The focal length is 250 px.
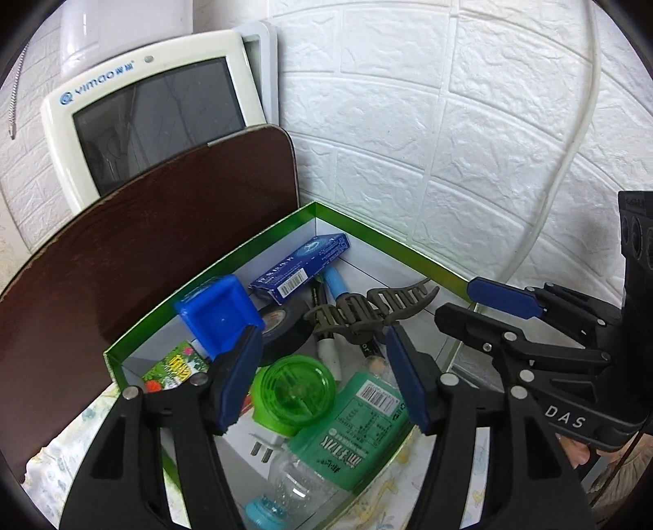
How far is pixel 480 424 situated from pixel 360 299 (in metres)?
0.17

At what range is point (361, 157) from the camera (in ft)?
0.66

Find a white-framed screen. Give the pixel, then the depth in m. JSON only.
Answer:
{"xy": [159, 118], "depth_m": 0.188}

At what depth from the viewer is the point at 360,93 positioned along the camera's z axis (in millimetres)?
162

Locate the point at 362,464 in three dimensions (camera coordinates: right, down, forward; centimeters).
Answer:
(2.2, 12.8, 12.4)

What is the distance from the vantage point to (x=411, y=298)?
235 millimetres

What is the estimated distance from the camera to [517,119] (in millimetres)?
107

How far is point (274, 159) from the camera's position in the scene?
0.27m

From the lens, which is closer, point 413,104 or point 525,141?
point 525,141

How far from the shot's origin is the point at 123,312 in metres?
0.21

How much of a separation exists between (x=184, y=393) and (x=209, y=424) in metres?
0.02

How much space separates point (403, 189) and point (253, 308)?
0.522 feet

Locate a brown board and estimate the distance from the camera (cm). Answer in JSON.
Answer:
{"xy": [163, 228], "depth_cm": 21.3}

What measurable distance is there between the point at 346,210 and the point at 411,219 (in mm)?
70

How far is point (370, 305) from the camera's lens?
225mm

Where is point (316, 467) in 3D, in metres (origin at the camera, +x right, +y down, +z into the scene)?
(-0.008, 0.130, 0.123)

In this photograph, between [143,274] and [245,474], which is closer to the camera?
[245,474]

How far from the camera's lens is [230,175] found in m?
0.24

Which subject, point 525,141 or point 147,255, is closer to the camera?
point 525,141
